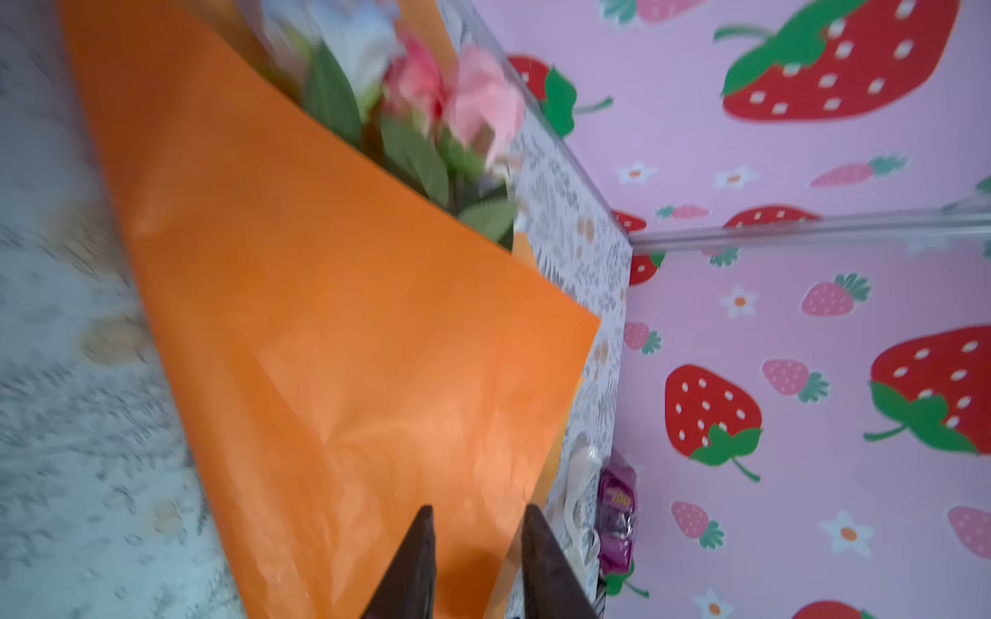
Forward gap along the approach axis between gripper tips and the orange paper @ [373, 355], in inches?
approximately 4.1 inches
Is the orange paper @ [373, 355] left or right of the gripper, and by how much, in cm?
5.8 centimetres to the left
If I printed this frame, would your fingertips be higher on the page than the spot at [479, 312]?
no
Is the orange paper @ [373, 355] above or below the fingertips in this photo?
above
